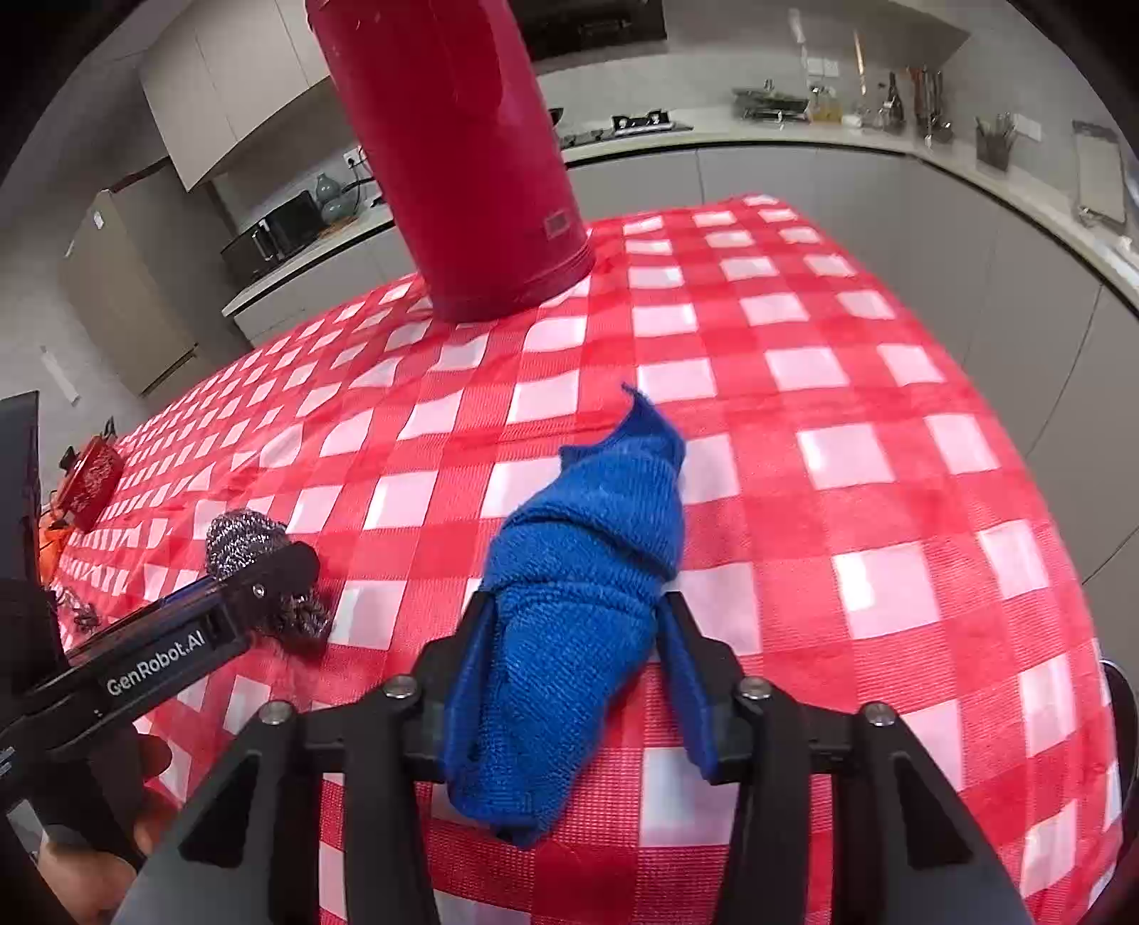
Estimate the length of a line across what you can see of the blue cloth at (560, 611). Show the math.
Physical span: about 4.9 cm
Opposite edges: (482, 585), (652, 642)
Span in pixels = sqrt((652 - 482)^2 + (642 - 585)^2) = 179 px
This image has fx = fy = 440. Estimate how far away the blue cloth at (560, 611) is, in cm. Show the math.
Distance from the camera = focal length * physical span / span in pixels = 440 * 4.9 / 179 = 12.0 cm
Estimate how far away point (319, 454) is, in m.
0.237
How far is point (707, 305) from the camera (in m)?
0.227
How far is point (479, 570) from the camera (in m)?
0.156
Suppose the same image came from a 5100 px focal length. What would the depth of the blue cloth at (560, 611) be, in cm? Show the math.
Distance from the camera = focal length * physical span / span in pixels = 5100 * 4.9 / 179 = 139.6 cm
